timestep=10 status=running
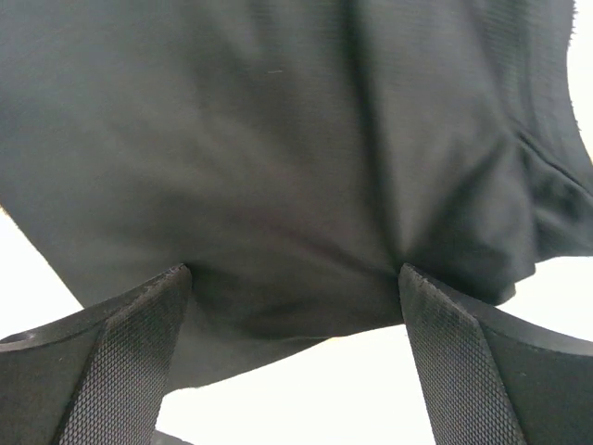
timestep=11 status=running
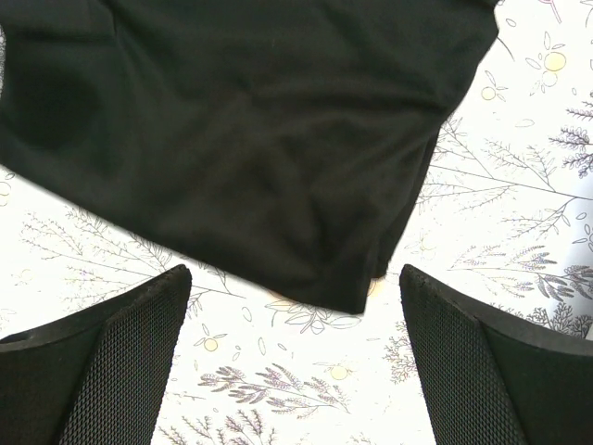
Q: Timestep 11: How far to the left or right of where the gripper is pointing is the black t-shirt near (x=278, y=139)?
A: Left by 0.4 inches.
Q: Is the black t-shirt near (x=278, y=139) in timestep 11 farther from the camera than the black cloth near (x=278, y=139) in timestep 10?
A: Yes.
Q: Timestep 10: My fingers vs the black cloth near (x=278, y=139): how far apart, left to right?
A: Left by 0.2 inches.
